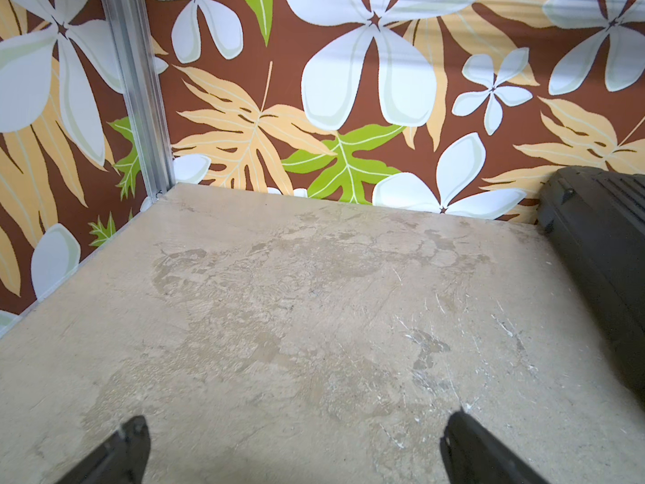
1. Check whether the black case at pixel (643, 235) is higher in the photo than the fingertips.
yes
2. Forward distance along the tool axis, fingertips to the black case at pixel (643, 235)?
19.2 centimetres
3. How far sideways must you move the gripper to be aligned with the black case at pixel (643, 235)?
right: 30.7 centimetres
